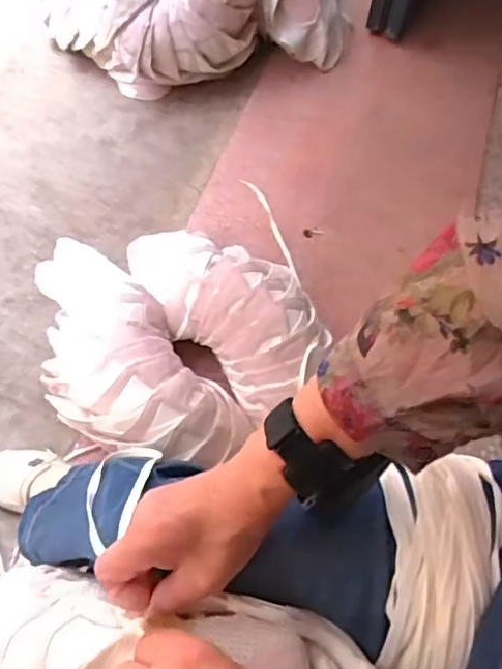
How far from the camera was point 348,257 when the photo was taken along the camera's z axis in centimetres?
112.1

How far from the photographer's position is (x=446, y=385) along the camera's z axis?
1.034ft

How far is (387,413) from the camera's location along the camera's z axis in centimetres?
33.0

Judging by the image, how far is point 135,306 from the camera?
87.5cm

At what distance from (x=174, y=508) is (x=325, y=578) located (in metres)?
0.12

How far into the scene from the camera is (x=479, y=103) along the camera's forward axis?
1.31 m

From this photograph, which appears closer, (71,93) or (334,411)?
(334,411)

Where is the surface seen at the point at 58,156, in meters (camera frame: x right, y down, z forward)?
(-0.419, -0.387, 1.245)

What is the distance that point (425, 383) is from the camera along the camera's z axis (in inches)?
12.52

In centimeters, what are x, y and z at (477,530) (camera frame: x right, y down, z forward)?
(14.7, 12.7, 41.1)

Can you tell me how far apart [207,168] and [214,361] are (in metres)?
0.48

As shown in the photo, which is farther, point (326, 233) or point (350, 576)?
point (326, 233)

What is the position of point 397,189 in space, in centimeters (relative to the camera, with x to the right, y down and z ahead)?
(29.3, -29.1, 119.0)

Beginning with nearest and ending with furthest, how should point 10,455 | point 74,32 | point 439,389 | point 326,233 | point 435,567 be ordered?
point 439,389 < point 435,567 < point 10,455 < point 326,233 < point 74,32

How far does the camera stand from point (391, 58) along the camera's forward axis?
139.1cm

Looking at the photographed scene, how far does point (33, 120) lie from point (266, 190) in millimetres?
574

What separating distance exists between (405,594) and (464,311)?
198mm

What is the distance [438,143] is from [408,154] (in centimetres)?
7.4

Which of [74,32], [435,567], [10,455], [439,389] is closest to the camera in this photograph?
[439,389]

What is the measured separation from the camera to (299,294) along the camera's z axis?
90.7 centimetres

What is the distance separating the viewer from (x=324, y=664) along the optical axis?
1.334 ft

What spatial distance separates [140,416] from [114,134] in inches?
29.60

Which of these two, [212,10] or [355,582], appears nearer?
[355,582]
